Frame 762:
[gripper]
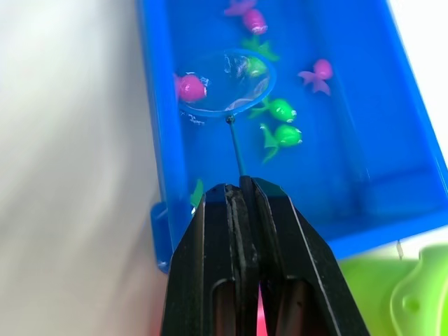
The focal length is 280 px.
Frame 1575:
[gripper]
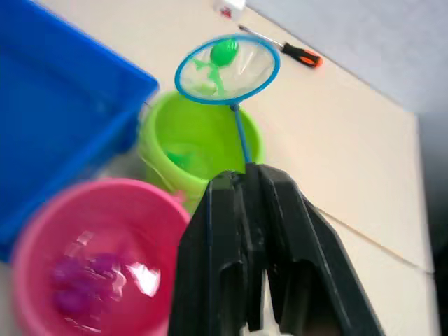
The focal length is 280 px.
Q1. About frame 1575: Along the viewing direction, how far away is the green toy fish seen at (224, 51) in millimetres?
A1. 191 mm

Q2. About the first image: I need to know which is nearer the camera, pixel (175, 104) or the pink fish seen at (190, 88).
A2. pixel (175, 104)

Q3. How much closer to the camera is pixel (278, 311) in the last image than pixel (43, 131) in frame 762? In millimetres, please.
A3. 113 mm

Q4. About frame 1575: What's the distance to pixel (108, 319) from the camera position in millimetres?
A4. 206 mm

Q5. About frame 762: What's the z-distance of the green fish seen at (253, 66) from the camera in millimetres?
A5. 195 mm

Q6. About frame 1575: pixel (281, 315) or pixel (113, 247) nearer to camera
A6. pixel (281, 315)

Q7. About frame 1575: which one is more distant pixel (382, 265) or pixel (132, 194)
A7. pixel (382, 265)

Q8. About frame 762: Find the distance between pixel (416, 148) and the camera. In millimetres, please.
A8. 183 mm

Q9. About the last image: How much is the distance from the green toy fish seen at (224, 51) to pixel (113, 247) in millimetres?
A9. 179 mm

